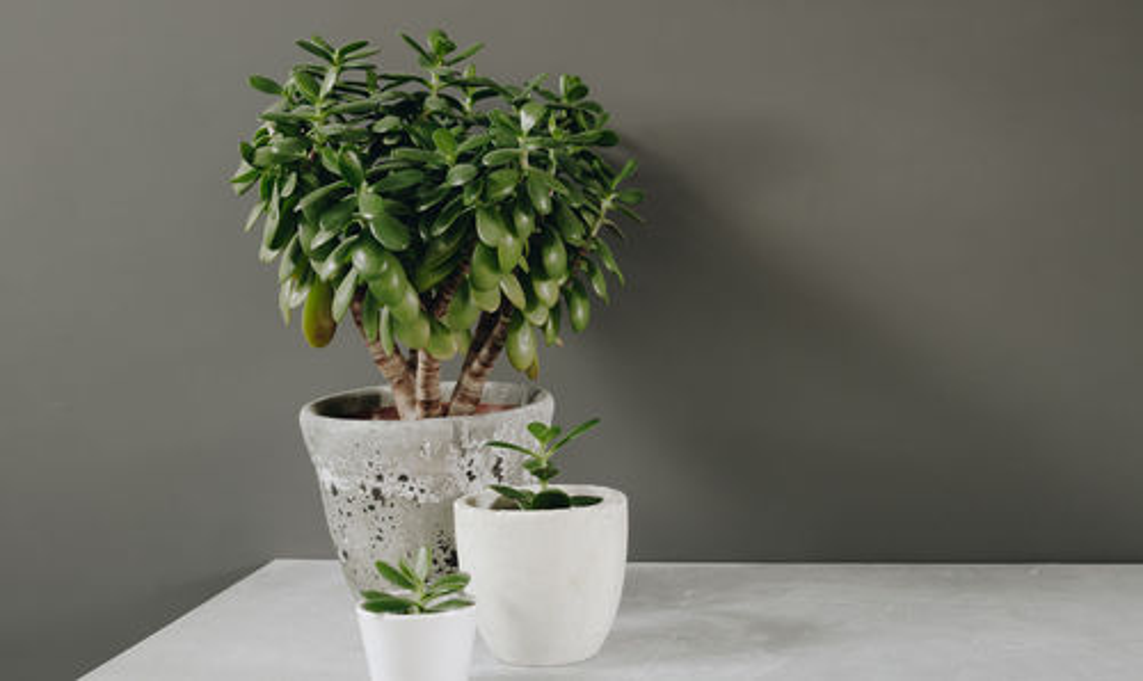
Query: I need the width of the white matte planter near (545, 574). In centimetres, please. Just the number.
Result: 12.6
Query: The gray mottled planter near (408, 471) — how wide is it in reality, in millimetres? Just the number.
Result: 195
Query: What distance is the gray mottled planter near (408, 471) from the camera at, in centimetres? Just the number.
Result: 133.5
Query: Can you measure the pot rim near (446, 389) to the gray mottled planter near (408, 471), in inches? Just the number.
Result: 5.7
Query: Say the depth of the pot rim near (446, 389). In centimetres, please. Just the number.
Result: 146.6
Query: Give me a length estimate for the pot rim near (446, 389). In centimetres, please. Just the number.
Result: 20.7
